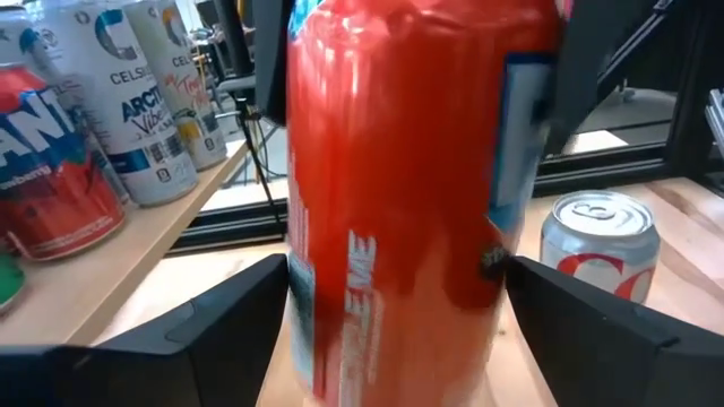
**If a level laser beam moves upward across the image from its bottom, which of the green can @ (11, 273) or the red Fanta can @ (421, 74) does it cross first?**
the green can

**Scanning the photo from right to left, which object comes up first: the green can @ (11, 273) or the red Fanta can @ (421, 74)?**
the red Fanta can

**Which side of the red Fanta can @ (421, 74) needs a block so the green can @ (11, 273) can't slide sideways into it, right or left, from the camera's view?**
left

